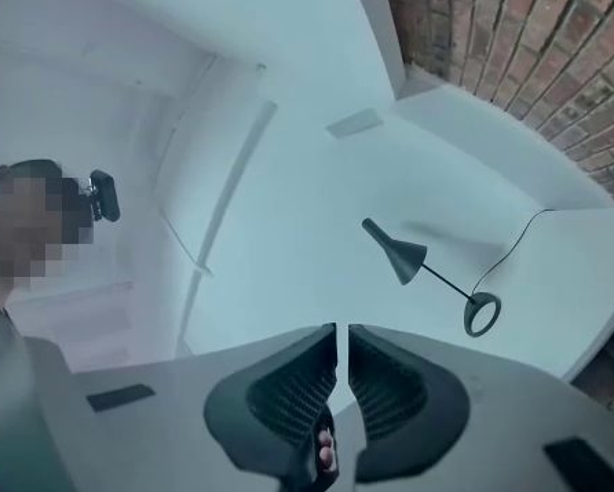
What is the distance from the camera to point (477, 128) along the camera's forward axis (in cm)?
44.1

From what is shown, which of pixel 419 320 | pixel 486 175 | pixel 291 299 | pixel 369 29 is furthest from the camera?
pixel 291 299

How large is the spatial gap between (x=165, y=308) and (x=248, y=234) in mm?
1365

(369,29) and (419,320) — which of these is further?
(419,320)

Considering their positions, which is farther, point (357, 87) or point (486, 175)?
point (357, 87)

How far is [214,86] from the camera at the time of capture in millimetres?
1159

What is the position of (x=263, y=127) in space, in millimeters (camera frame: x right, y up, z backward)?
(-258, 645, -1042)

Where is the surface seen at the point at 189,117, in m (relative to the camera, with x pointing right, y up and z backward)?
(-0.919, 0.922, -1.316)

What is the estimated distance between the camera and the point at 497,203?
54.1 centimetres

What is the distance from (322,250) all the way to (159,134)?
1691 mm

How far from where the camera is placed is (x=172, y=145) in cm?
145.2

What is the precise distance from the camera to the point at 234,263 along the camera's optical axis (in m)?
1.27

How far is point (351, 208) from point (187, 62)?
1635 millimetres

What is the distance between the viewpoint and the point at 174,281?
1.64 m

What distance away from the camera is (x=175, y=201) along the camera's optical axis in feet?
4.88

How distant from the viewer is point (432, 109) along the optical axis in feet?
1.65

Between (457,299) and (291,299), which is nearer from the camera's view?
(457,299)

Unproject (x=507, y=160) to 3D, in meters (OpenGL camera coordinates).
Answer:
(0.589, 0.243, -0.410)

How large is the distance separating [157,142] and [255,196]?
1.21 meters

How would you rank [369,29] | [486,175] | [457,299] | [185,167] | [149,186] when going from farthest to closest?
[149,186] > [185,167] > [457,299] > [486,175] > [369,29]

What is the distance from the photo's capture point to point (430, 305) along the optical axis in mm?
725

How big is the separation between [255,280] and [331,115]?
36.70 inches

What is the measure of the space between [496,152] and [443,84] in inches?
11.09
